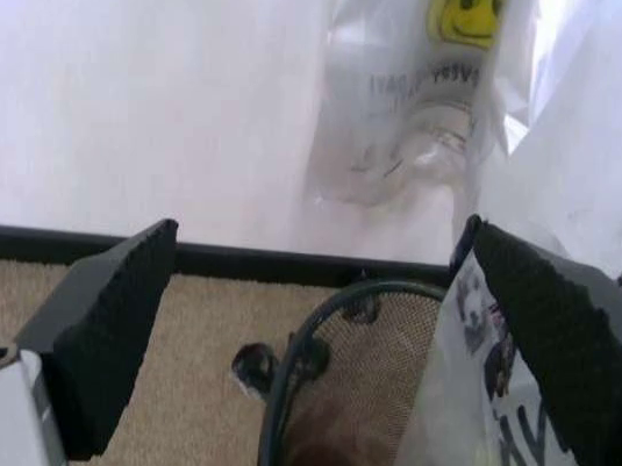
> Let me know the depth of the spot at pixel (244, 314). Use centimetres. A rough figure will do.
The depth of the spot at pixel (244, 314) is 57 cm.
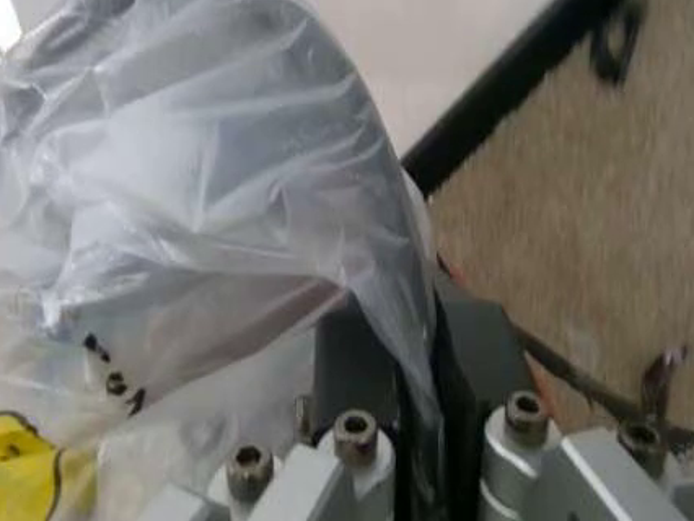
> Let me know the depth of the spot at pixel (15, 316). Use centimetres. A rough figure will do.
The depth of the spot at pixel (15, 316) is 16 cm.
